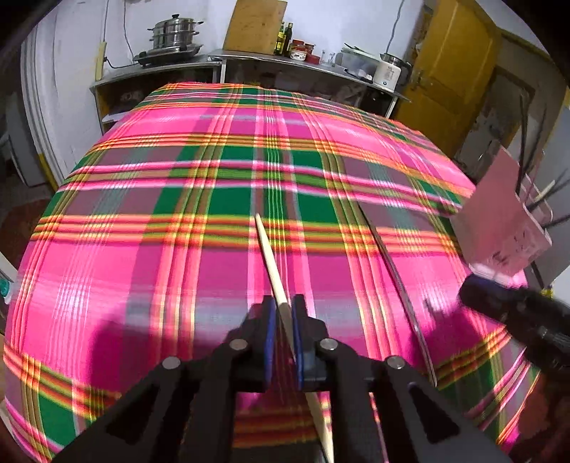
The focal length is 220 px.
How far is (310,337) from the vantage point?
83mm

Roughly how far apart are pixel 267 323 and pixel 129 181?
18.9 cm

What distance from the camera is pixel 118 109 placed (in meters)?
0.810

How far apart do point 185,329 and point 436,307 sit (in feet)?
0.649

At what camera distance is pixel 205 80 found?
0.830 m

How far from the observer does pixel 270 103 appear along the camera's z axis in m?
0.346

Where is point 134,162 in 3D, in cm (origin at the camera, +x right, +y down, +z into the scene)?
(-16.0, -8.9, 18.7)

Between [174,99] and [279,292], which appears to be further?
[174,99]

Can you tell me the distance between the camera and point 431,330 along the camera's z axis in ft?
0.457

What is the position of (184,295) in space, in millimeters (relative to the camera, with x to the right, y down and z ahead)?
(-61, 31, 126)

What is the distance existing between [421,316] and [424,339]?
2.0cm

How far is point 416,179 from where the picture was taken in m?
0.279

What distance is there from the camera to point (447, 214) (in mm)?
249

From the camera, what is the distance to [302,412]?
97mm

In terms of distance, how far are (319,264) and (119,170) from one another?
8.73 inches

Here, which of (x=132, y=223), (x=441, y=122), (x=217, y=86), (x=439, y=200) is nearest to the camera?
(x=132, y=223)

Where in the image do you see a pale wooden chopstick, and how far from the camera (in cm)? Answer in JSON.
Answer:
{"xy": [268, 255], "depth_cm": 15.2}

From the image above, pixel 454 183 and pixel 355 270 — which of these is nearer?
pixel 355 270
